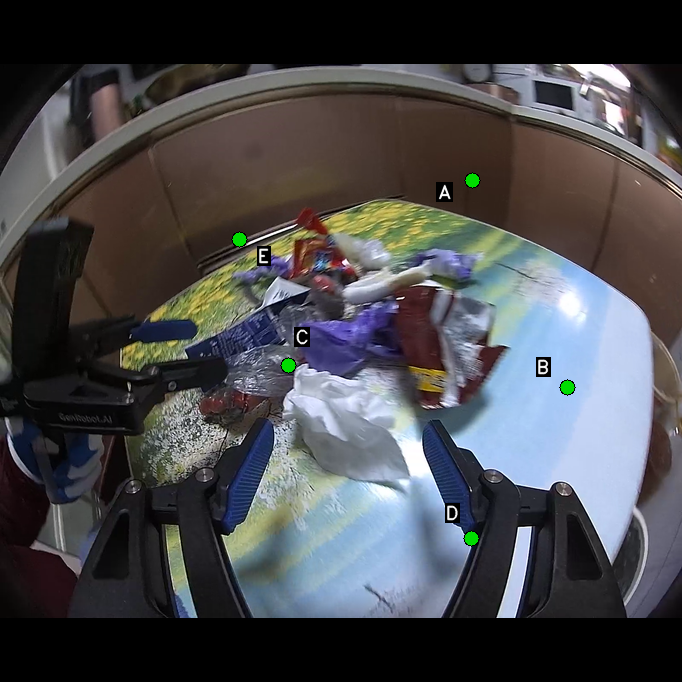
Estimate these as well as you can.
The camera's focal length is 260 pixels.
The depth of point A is 694 millimeters.
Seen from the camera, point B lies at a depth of 164 millimeters.
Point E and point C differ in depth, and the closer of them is point C.
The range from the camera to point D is 113 millimeters.
